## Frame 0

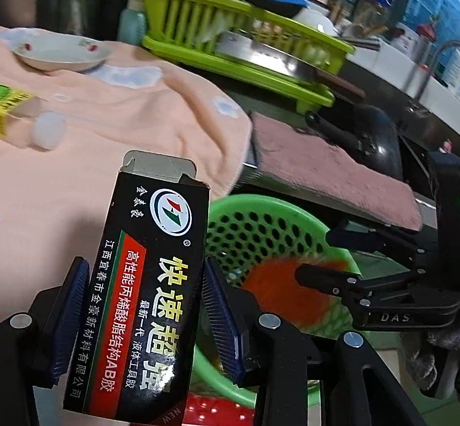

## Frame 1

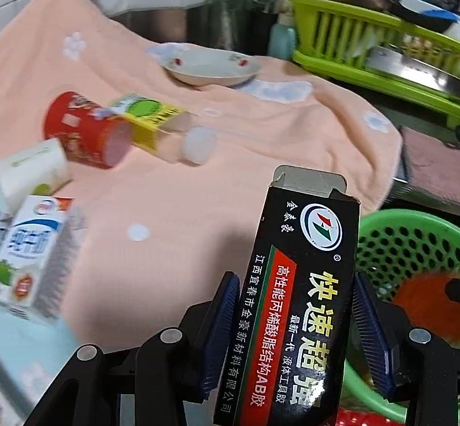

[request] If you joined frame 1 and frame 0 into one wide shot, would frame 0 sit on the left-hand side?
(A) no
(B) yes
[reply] A
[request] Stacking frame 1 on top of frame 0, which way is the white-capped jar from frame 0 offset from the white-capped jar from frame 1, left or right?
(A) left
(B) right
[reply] A
